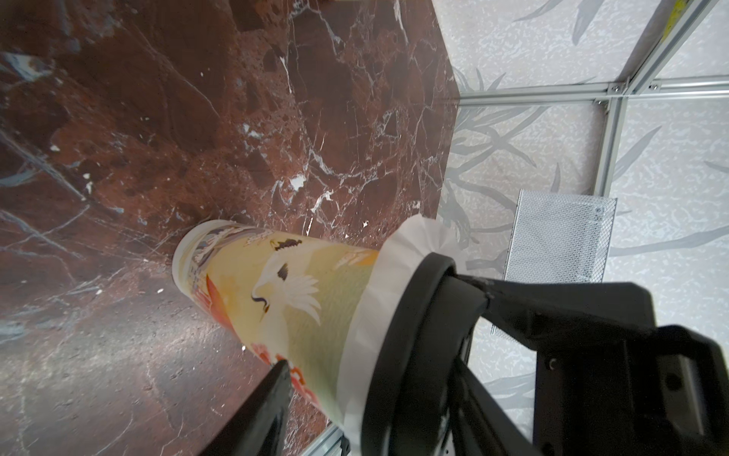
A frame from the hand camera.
<question>the depth at the spot at (560, 52)? A rough figure will do.</question>
<answer>0.57 m</answer>
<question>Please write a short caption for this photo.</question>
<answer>Gripper at a patterned paper cup</answer>
<question>Compute the norm of the vector from the spot at (515, 119) to the cup seen at (287, 300). A rough figure will do.</question>
<answer>0.85 m</answer>
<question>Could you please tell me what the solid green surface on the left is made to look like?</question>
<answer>It's reddish-brown, with a marble look.</answer>
<question>From the camera, how far is the spot at (641, 157)? A rough figure will do.</question>
<answer>0.61 m</answer>
<question>Estimate depth: the cup seen at (287, 300). A rough figure will do.</question>
<answer>0.11 m</answer>
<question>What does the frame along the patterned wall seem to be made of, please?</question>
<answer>Silvery metal, probably aluminium</answer>
